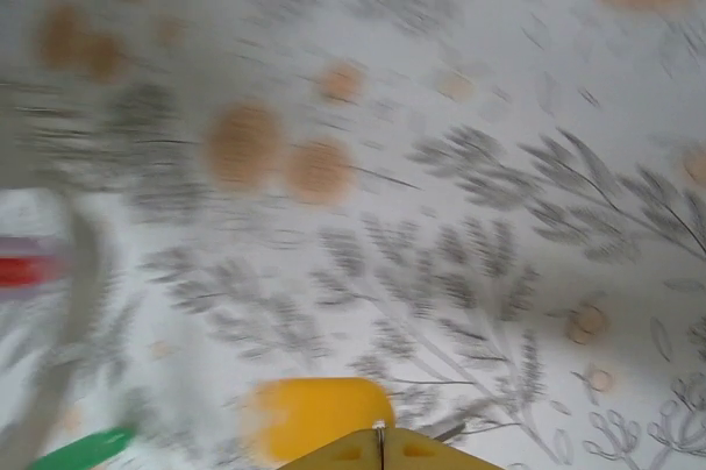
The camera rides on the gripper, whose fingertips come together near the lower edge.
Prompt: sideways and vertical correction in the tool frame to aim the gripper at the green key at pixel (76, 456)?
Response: 13.5 centimetres left / 8.5 centimetres down

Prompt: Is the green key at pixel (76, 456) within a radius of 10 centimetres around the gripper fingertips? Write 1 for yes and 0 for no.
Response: 0

